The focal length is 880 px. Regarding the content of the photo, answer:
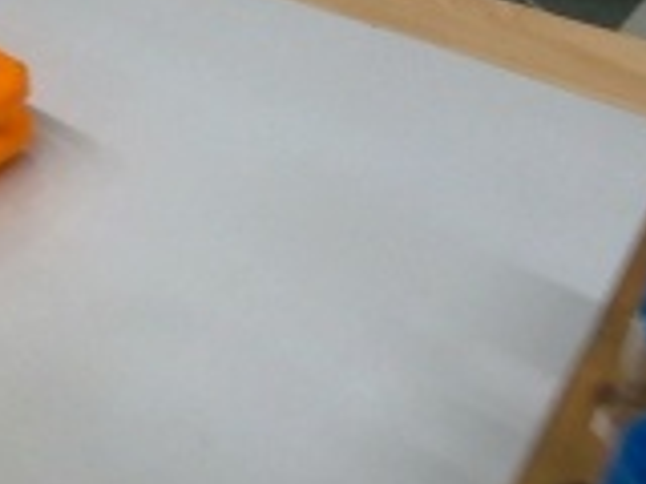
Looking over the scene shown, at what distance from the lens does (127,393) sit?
0.287 meters

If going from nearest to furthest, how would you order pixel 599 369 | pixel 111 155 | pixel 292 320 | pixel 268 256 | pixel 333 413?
pixel 599 369, pixel 333 413, pixel 292 320, pixel 268 256, pixel 111 155

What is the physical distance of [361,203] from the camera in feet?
1.181

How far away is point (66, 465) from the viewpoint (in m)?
0.267

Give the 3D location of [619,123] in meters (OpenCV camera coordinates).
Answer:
(0.126, -0.053, 0.407)

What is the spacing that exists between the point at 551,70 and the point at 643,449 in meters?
0.357

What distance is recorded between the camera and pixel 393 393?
0.976ft

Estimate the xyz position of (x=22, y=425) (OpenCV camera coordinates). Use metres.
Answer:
(-0.096, 0.059, 0.276)

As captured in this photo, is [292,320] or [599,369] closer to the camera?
[599,369]

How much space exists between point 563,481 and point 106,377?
15.9 centimetres

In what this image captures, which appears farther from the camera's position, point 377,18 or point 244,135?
point 377,18

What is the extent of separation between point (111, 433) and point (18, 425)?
3.0 centimetres

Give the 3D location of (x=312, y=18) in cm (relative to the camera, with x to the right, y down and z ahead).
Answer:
(-0.6, -11.7, 45.8)

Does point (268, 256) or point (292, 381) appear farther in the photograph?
point (268, 256)

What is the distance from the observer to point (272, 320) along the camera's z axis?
31.4 cm

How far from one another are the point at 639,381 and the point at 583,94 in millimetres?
292

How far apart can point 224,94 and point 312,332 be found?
14.5 cm

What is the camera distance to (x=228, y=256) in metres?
0.334

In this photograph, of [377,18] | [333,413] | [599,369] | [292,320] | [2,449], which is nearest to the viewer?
[599,369]

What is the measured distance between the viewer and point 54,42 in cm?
43.3

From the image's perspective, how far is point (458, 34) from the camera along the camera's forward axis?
1.613ft

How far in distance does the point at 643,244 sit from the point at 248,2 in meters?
0.293

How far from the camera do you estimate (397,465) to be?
0.279 metres
